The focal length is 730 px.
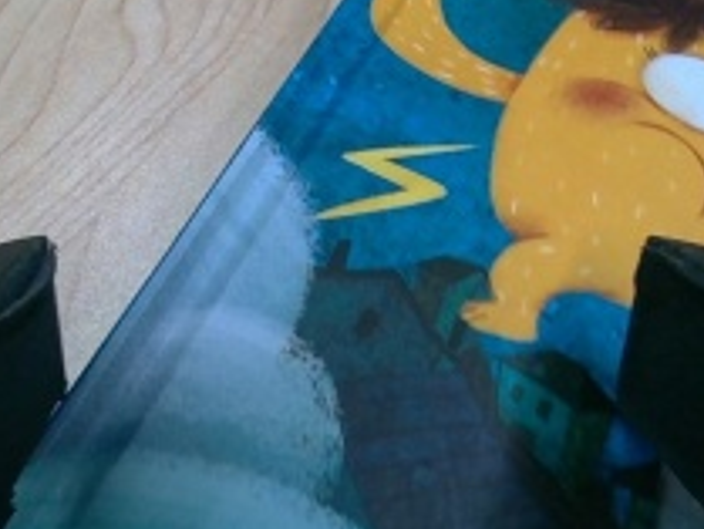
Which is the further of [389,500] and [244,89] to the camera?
[244,89]

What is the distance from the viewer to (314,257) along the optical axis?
0.349 ft

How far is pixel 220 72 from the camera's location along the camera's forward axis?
13.7cm

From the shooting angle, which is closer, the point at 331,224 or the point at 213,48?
the point at 331,224

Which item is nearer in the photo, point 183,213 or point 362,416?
point 362,416

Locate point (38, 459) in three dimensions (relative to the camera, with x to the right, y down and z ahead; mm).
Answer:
(-40, 25, 88)

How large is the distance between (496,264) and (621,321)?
0.76 inches

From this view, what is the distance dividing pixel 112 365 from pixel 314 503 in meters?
0.03

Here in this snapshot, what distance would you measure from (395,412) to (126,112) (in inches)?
2.90

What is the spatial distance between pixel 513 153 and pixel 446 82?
1.8 cm

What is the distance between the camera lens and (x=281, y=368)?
98 mm

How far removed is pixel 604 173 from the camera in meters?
0.12

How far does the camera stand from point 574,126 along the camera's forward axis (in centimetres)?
12.7

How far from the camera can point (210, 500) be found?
3.49 inches

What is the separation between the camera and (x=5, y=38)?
135 mm

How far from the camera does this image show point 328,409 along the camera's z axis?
96 mm

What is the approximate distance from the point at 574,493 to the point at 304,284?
45 millimetres

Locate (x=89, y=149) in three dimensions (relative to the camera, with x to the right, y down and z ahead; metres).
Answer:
(-0.046, -0.020, 0.125)

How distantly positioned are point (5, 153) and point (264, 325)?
60 millimetres

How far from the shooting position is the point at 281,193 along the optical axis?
0.364 feet

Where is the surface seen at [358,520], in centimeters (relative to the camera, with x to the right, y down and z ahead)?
(0.1, 3.2, 9.0)
